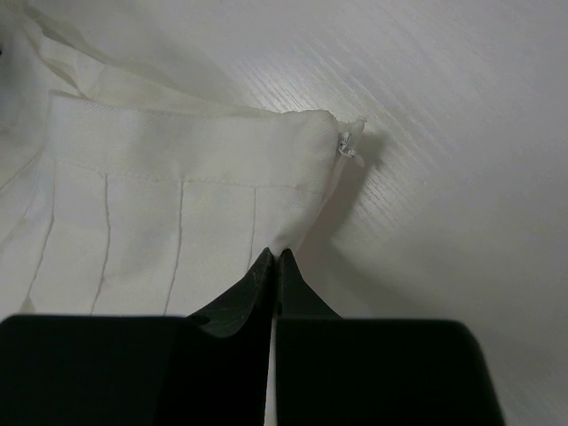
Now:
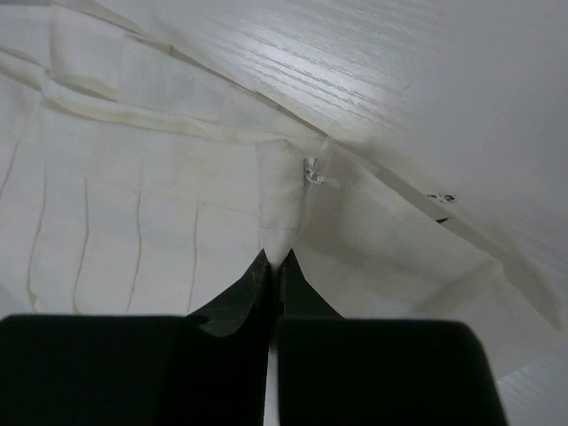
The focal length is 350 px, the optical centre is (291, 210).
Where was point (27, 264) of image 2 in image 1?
out of view
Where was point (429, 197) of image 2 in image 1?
out of view
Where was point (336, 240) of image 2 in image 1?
out of view
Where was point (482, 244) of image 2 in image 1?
out of view
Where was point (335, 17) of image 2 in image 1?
out of view
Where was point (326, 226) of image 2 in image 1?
out of view
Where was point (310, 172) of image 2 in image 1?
moved
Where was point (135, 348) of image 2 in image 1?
on the gripper
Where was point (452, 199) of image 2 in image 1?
out of view
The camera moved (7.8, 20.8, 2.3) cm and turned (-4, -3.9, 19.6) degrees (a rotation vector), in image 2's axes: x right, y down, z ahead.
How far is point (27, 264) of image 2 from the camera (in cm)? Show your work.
In image 1: out of view, so can't triangulate
Depth by eye ≈ 21.9 cm
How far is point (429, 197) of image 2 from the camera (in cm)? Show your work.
In image 1: out of view, so can't triangulate
Depth by eye ≈ 14.5 cm
